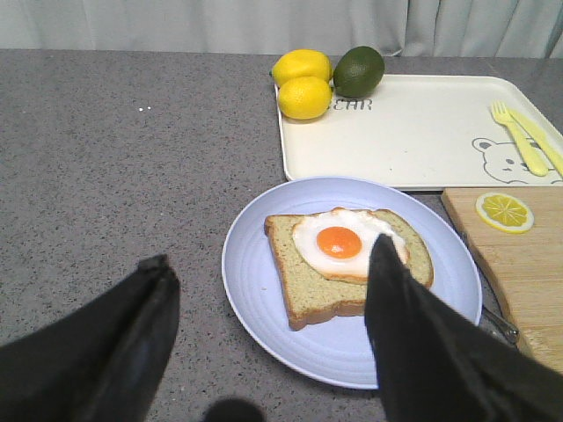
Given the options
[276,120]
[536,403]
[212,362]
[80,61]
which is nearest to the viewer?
[536,403]

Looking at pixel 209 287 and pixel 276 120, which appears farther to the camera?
pixel 276 120

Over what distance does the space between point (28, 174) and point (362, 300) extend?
38.9 cm

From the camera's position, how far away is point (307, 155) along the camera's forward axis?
0.539 meters

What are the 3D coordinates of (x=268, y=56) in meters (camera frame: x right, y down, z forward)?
(-0.023, -0.231, 0.740)

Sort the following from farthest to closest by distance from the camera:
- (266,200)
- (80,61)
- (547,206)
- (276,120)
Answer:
(80,61), (276,120), (547,206), (266,200)

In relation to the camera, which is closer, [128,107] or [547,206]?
[547,206]

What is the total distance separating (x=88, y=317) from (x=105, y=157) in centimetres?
47.5

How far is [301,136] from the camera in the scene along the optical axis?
56.7 cm

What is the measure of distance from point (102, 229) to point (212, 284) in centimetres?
13.2

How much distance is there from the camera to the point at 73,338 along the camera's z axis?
7.3 cm

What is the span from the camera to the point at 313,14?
28.10 inches

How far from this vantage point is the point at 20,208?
1.468 feet

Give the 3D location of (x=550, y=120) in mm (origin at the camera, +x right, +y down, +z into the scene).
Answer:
(392, -105, 637)

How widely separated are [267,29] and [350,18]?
140mm

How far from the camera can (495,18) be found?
74.2cm

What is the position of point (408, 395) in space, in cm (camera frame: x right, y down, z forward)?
(2.6, 4.2, 9.0)

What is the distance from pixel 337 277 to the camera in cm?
36.8

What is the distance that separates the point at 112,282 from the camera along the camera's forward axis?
1.273 ft

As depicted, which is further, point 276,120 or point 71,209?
point 276,120

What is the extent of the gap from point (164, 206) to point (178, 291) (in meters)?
0.368

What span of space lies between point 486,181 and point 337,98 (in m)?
0.240

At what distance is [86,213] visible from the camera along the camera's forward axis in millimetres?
448
